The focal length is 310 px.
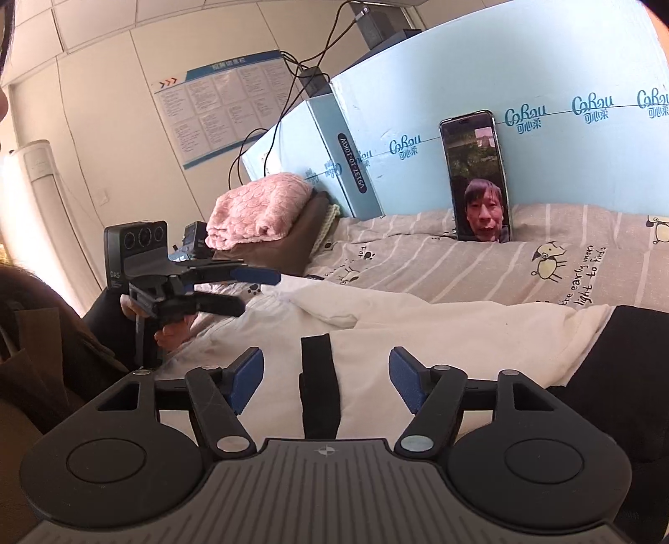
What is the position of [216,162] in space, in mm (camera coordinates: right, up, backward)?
(-792, 854, -2109)

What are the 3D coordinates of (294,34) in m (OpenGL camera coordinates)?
(-0.277, 2.275, -2.253)

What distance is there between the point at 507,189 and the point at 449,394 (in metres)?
0.306

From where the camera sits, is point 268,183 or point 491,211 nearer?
point 491,211

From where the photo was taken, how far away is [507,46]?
0.223 metres

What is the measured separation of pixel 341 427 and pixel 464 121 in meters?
0.339

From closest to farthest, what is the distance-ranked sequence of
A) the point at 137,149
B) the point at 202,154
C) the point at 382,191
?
the point at 382,191
the point at 137,149
the point at 202,154

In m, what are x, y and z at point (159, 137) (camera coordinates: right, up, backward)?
(-1.179, 1.015, -1.853)

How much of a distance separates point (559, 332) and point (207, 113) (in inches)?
97.71

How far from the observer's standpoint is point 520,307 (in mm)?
176

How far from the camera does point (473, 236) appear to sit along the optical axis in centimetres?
33.8

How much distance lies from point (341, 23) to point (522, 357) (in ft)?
11.794

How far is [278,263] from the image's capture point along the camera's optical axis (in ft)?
1.584

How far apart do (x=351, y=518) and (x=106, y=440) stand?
50 millimetres

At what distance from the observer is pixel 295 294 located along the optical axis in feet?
1.225

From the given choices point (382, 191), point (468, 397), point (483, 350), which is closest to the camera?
point (468, 397)

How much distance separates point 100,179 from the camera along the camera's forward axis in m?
1.667

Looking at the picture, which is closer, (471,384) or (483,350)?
(471,384)

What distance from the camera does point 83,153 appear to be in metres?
1.558

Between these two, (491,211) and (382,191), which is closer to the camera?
(491,211)

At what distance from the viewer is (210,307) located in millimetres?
277

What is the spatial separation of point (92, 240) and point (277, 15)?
8.238ft

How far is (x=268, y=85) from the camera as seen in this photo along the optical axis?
7.301ft
